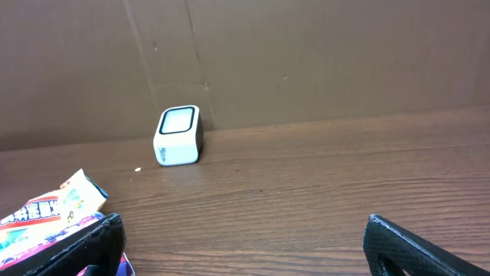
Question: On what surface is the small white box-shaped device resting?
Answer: A brown wood-grain surface

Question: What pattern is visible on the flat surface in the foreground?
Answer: Wood grain

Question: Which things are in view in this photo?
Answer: A white box-shaped device, colourful crumpled packaging, a wooden surface, a brown wall and two dark gripper fingers

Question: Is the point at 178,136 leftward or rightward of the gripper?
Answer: Left.

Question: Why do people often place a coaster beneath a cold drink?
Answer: A coaster protects the table from moisture that forms on the outside of the glass.

